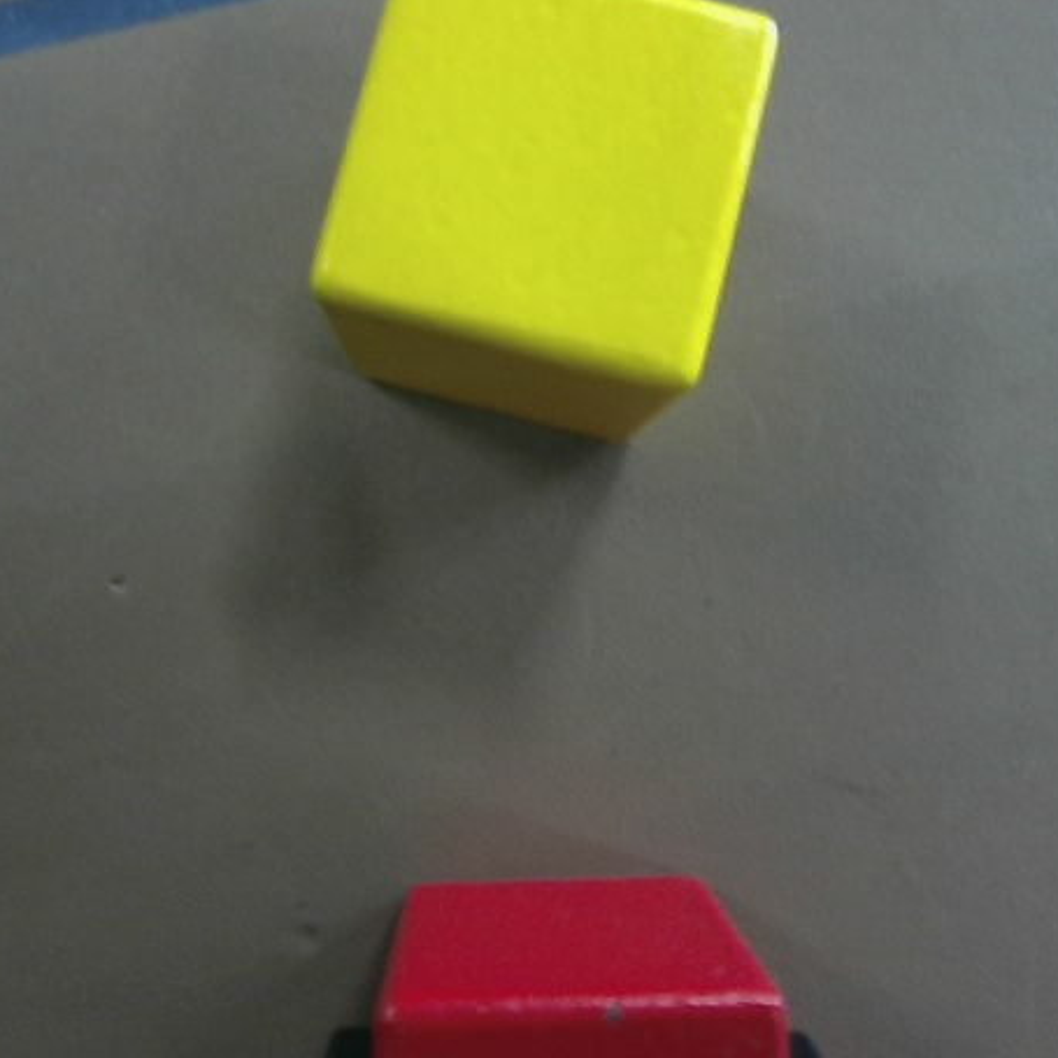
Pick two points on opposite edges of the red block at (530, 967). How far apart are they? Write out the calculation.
Physical size ≈ 4.6 cm
Opposite edges: (391, 967), (761, 967)
Apparent size = 761 - 391 = 370 px
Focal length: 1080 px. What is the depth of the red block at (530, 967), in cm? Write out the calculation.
Distance = focal length * physical size / apparent size = 1080 * 4.6 / 370 = 13.4 cm
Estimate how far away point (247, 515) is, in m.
0.18
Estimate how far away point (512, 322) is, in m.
0.13
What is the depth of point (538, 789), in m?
0.18
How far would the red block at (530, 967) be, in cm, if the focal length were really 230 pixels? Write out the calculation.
Distance = focal length * physical size / apparent size = 230 * 4.6 / 370 = 2.9 cm
